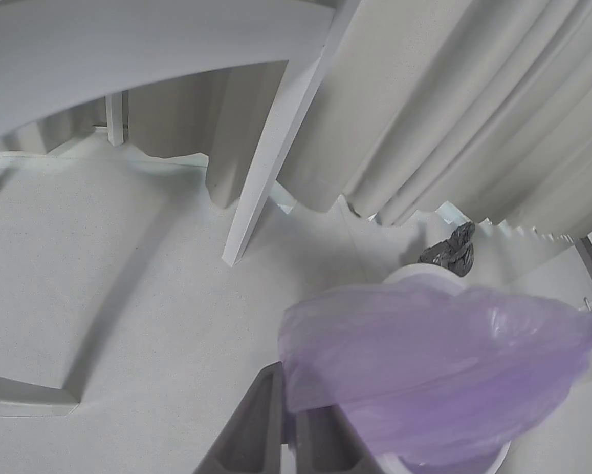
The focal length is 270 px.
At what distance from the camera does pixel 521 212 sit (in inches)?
36.98

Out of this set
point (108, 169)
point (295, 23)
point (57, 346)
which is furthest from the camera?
point (108, 169)

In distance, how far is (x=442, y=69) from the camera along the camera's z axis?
373 millimetres

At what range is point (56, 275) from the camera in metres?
0.313

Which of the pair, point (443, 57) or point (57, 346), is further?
point (443, 57)

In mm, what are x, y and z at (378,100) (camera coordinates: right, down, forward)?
(130, -210, 374)

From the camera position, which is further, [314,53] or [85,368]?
[85,368]

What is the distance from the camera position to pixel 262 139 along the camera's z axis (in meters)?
0.256

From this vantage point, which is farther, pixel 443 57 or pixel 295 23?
pixel 443 57

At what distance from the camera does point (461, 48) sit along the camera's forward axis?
1.093 feet

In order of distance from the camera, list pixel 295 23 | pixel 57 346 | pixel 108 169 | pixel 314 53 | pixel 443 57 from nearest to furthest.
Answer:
1. pixel 295 23
2. pixel 314 53
3. pixel 57 346
4. pixel 443 57
5. pixel 108 169

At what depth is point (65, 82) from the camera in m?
0.057

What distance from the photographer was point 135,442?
0.825 feet

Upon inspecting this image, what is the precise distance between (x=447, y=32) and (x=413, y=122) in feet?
0.617

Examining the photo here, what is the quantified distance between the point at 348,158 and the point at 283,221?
185 mm

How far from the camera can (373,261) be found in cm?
58.8

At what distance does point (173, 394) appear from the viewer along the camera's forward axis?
1.008 feet

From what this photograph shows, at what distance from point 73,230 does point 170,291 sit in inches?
8.07

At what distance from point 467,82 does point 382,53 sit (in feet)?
0.510

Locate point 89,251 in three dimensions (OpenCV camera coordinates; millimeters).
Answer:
(-333, 25, 357)

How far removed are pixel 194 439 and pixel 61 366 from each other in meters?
0.206

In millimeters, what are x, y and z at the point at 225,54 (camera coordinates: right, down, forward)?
(-34, -89, 111)

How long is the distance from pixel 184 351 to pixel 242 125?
0.333 meters
